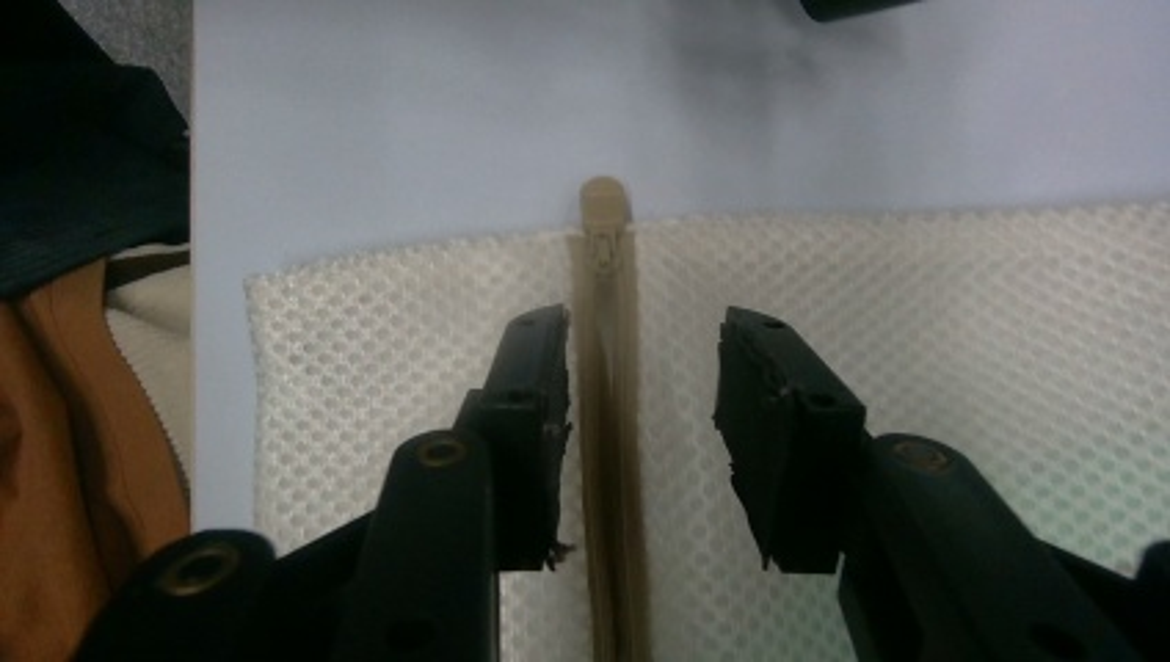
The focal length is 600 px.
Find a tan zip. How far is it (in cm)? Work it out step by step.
Position in the image: (602, 249)
Edges: (581, 420), (636, 418)
Size in the image = √((636 - 581)² + (420 - 418)²) = 55 px
Actual size ≈ 1.3 cm
Distance from the camera = focal length × actual size / size in the image = 600 × 1.3 / 55 = 14.2 cm
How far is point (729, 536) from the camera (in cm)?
13.6
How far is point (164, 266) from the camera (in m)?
0.23
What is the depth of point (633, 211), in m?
0.15
